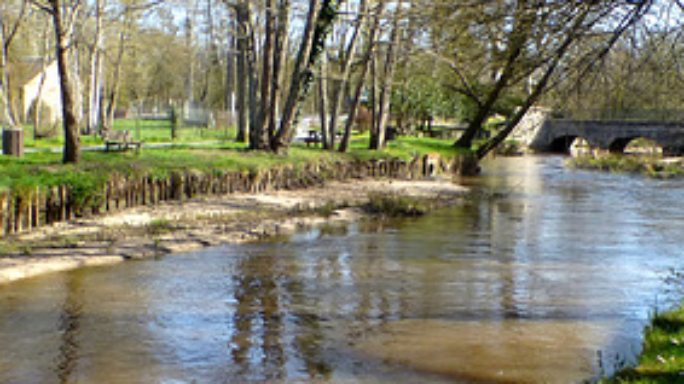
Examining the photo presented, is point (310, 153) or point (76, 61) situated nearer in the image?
point (310, 153)

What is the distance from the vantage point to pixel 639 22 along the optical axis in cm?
1307

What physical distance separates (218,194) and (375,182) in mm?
10287

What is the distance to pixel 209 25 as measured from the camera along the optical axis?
2197 inches

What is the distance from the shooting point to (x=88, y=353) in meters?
10.5

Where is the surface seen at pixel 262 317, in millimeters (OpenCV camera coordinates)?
(-1089, 1713, 12692)

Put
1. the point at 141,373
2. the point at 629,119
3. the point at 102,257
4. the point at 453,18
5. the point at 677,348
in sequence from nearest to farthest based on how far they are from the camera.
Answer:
the point at 677,348, the point at 141,373, the point at 453,18, the point at 102,257, the point at 629,119

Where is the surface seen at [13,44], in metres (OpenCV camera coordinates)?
(-19.91, -8.90, 56.71)

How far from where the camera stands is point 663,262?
59.1ft

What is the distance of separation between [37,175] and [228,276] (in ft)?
20.0

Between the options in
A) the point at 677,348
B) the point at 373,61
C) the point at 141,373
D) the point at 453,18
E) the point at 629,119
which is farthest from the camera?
the point at 629,119

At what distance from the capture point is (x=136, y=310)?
42.0 feet

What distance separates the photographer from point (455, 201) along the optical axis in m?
31.1

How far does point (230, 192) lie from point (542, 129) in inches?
1985

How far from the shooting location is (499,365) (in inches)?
405

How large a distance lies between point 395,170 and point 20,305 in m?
25.8

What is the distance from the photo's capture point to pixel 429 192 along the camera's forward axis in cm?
3294

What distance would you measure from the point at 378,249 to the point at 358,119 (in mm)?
52011

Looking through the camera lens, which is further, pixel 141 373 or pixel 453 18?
pixel 453 18

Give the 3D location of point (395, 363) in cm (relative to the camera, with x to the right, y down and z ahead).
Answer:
(59, 191, 1042)

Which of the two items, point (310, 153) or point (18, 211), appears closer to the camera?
point (18, 211)

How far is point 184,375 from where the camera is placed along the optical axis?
32.0ft

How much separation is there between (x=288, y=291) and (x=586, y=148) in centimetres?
6182
